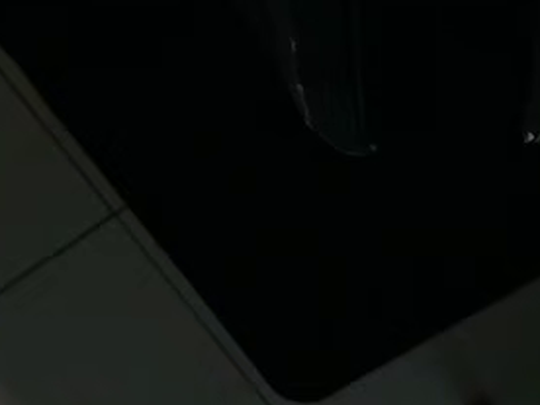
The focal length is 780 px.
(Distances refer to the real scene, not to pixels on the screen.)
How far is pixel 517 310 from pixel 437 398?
11.8 cm

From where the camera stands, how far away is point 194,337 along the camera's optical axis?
752mm

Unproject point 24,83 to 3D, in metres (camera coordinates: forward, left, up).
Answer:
(0.701, 0.204, 0.099)

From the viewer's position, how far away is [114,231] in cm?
73.1

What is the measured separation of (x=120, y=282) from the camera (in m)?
0.750

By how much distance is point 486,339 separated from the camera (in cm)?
67.5

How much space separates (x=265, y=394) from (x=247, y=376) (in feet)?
0.081

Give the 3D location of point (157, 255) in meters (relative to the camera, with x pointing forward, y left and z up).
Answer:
(0.729, 0.099, -0.048)

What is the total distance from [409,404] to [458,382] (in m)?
0.052

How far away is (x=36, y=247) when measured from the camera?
0.763m

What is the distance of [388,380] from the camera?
71.5cm

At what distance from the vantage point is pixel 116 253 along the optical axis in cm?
73.8

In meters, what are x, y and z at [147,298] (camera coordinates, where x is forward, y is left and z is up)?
(0.749, 0.111, -0.090)

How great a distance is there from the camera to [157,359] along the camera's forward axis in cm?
77.4

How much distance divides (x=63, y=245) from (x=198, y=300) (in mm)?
133

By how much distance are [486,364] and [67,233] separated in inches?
15.68

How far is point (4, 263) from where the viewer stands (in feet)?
2.562
